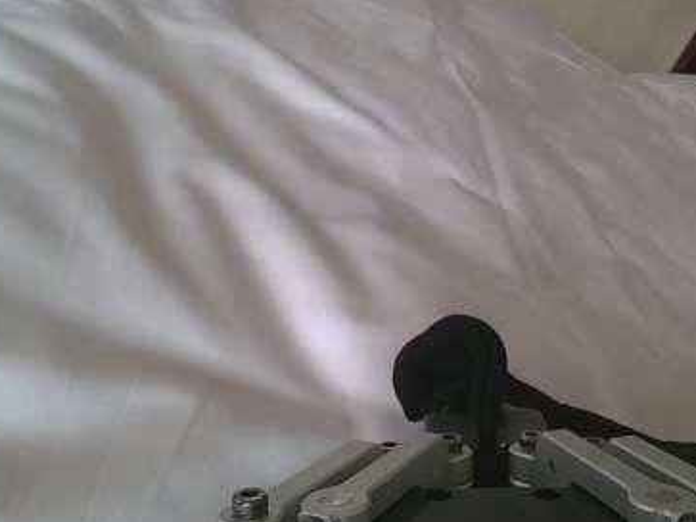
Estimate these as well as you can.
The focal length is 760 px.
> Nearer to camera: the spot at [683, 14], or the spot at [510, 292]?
spot at [510, 292]
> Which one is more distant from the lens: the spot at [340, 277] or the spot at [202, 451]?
spot at [340, 277]
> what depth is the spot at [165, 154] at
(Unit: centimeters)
30.0
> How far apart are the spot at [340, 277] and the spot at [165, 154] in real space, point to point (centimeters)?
8.5
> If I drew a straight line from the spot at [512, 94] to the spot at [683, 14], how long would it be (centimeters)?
330.4
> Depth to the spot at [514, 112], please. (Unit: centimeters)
61.9
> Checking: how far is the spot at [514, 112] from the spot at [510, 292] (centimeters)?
32.6
